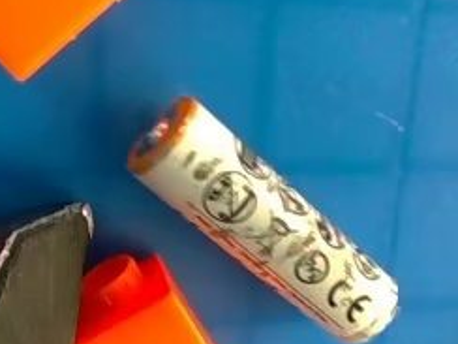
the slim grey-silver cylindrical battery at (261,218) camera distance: 109 mm
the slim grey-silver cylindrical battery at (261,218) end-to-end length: 49 mm
